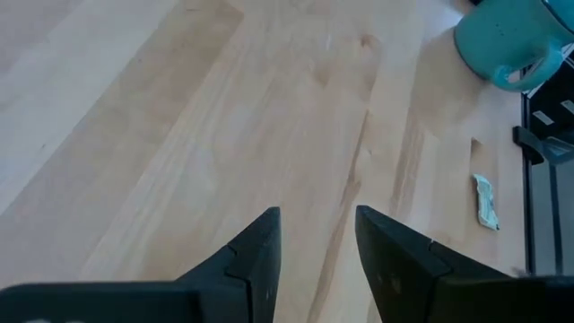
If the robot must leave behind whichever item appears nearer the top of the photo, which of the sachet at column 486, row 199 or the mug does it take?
The sachet.
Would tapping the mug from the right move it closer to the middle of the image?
Yes.
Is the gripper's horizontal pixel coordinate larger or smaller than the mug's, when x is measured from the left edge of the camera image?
Smaller.
